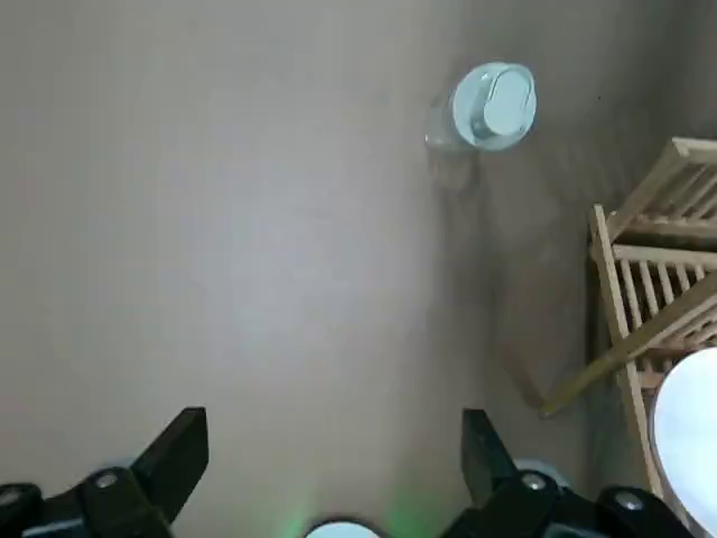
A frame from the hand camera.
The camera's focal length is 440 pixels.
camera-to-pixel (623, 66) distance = 19.8in
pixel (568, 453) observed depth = 24.8in
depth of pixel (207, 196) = 21.9in
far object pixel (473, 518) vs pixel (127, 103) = pixel (127, 103)
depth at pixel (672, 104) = 20.2in
